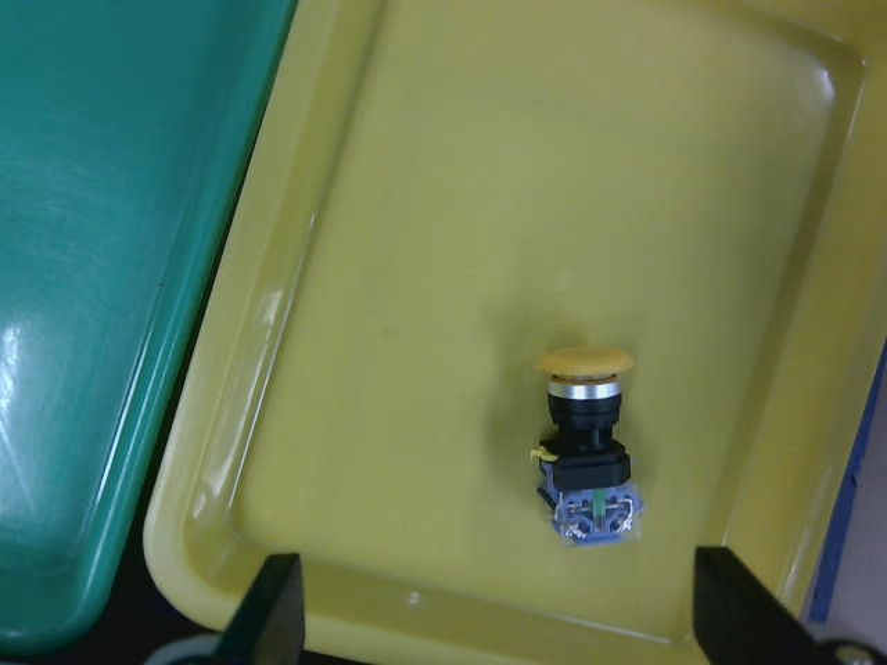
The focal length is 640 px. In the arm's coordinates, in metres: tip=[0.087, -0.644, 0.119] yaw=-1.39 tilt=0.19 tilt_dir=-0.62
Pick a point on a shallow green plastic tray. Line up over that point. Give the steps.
Shallow green plastic tray: at (133, 103)
Spot straight below the gripper: (439, 474)
Offset right in the picture ≈ -0.119 m
Offset up in the picture ≈ 0.152 m
Picture right, in the arm's axes = (cos(yaw), sin(yaw)) = (cos(-1.39), sin(-1.39)) = (0.180, -0.984)
Picture up, in the arm's axes = (-sin(yaw), cos(yaw)) = (0.984, 0.180)
Move = offset right · picture right + offset up · picture up = -0.119 · (0.180, -0.984) + 0.152 · (0.984, 0.180) = (0.128, 0.144) m
New position = tip + move = (0.087, -0.644) + (0.128, 0.144) = (0.215, -0.500) m
Length of the move = √(0.128² + 0.144²) = 0.193 m
Lined up before the move (within 0.02 m)? 0.193 ≥ 0.02, so no
